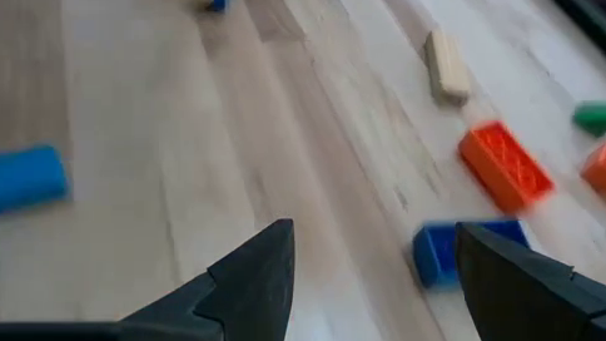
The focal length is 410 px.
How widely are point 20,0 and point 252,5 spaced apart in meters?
0.160

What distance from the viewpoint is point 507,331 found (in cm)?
7.6

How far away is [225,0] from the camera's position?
1.073ft

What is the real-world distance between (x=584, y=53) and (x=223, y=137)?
1.260 ft

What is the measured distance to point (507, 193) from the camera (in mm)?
256

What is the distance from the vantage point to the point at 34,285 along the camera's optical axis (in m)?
0.198

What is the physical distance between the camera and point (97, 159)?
23.9 centimetres

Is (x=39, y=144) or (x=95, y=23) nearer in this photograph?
(x=39, y=144)

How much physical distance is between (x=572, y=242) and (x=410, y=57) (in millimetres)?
191

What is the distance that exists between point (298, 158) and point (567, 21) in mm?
378

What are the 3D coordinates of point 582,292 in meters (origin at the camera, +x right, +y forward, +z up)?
(0.046, 0.062, -0.020)

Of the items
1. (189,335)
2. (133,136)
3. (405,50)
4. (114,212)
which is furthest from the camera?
(405,50)

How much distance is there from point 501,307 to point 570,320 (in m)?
0.021

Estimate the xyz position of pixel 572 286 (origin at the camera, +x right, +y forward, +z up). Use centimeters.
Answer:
(4.6, 6.4, -2.0)

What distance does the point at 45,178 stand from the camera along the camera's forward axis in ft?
0.700

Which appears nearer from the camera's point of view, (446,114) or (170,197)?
(170,197)

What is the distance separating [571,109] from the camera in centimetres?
34.1

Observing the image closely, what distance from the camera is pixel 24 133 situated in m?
0.241

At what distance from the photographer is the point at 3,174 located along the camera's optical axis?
210mm

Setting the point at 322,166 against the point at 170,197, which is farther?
the point at 322,166

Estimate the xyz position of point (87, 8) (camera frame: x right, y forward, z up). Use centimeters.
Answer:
(-15.5, 30.6, 11.7)

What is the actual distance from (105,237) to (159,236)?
2.5cm

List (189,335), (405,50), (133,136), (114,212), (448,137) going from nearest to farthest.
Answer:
(189,335), (114,212), (133,136), (448,137), (405,50)
